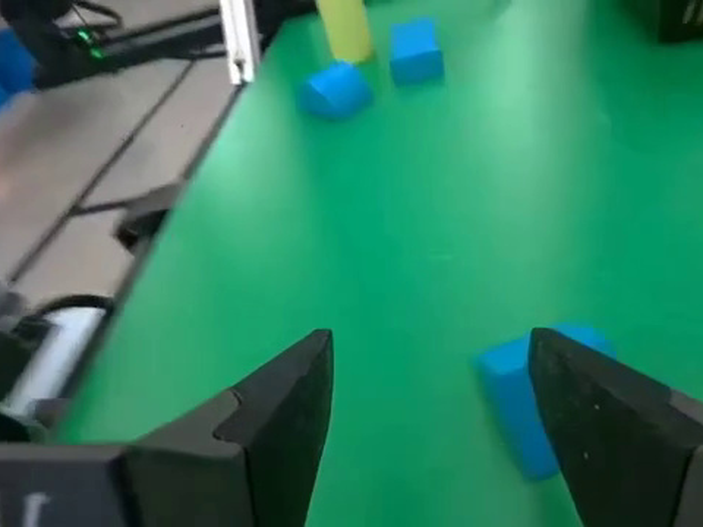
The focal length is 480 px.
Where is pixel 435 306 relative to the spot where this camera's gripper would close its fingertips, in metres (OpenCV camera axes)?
(0.012, -0.004, 0.060)

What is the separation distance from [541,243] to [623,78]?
121 mm

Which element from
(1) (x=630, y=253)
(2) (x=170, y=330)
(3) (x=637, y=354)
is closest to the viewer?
(3) (x=637, y=354)

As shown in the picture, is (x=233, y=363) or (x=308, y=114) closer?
(x=233, y=363)

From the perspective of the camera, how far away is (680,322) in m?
0.135

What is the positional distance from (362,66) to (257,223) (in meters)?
0.151

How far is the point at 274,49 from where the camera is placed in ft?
1.302

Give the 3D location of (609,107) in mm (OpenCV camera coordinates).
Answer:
(122, -74, 214)

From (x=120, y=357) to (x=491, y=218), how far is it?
6.31 inches

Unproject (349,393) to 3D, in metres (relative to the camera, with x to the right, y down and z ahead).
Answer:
(-0.001, 0.042, 0.154)

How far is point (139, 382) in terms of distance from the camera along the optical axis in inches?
7.28

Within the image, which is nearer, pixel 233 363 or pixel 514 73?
pixel 233 363

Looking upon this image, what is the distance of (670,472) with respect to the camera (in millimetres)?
57

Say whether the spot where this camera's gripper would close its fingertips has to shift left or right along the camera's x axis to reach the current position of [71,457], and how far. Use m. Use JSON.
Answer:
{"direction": "left", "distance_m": 0.039}

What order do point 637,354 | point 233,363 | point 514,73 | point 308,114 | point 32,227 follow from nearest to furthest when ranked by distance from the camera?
point 637,354 < point 233,363 < point 514,73 < point 308,114 < point 32,227

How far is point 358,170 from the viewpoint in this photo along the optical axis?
239 millimetres

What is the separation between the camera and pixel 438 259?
0.182m

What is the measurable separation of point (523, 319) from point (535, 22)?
23.0cm

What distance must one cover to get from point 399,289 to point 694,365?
0.316 feet

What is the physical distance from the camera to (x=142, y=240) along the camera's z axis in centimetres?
25.9

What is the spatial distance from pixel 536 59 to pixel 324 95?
0.403 feet

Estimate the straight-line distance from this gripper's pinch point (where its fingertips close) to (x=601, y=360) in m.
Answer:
0.037

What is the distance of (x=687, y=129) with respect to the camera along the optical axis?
0.189 metres

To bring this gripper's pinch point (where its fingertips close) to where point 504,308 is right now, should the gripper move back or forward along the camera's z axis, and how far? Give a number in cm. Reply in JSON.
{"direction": "forward", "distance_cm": 4.9}

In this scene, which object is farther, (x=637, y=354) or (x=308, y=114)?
(x=308, y=114)

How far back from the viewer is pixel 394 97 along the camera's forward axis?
28.0 cm

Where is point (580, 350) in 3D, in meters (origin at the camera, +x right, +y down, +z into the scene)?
(0.044, 0.017, 0.087)
